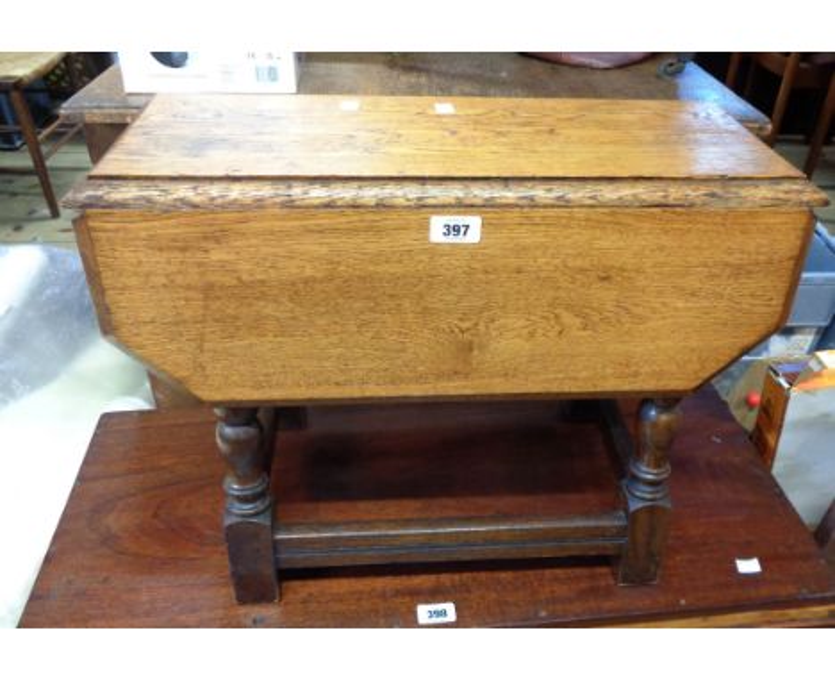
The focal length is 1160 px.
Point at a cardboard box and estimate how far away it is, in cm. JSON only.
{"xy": [209, 72], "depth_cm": 122.4}
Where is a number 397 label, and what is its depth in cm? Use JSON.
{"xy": [455, 229], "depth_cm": 93.6}
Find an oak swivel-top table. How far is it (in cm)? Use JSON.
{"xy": [439, 282], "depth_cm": 96.0}
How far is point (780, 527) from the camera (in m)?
1.240
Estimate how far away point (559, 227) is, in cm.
94.3
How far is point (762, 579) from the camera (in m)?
1.182
